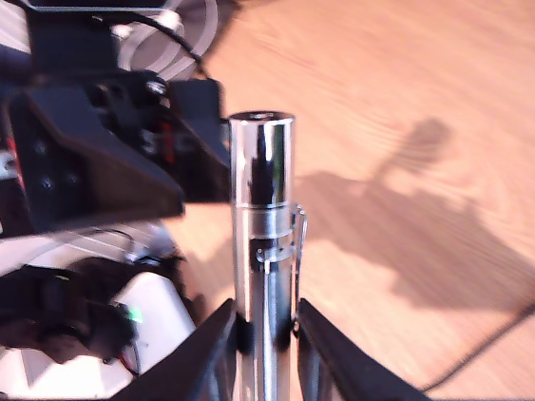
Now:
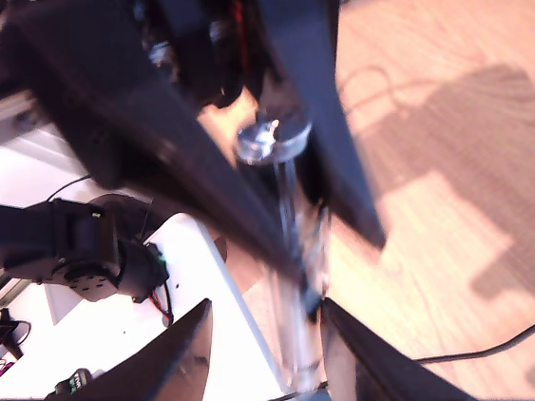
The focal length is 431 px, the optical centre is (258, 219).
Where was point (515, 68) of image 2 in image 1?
[430, 133]
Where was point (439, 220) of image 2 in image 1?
[375, 269]
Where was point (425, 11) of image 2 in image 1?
[353, 88]
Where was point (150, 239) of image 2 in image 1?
[118, 299]
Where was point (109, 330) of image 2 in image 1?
[81, 393]
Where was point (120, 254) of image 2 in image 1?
[88, 315]
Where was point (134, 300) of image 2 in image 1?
[104, 361]
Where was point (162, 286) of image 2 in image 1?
[131, 346]
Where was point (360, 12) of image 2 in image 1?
[300, 89]
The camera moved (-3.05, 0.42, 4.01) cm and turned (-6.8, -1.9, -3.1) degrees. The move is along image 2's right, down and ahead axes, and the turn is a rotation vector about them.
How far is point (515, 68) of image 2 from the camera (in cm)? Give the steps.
Match in image 1: (430, 133)
Lens distortion: small
Corrected for the turn = (430, 133) rotated by (6.8, 1.9, 3.1) degrees = (458, 87)
Shift in x = 458 - 515 = -57 px
Pixels from centre = 458 - 258 = 200 px
Depth = (focal length * move right - pixels from centre * move ahead) / shift = (431 * (-3.05) - 200 * 4.01) / (-57) = (-1314.55 - 802) / (-57) = -2116.55 / (-57) = 37.1 cm
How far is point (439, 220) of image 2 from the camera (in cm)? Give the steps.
Match in image 1: (375, 269)
Lens distortion: small
Corrected for the turn = (375, 269) rotated by (6.8, 1.9, 3.1) degrees = (388, 225)
Shift in x = 388 - 439 = -51 px
Pixels from centre = 388 - 258 = 130 px
Depth = (focal length * move right - pixels from centre * move ahead) / shift = (431 * (-3.05) - 130 * 4.01) / (-51) = (-1314.55 - 521.3) / (-51) = -1835.85 / (-51) = 36.0 cm
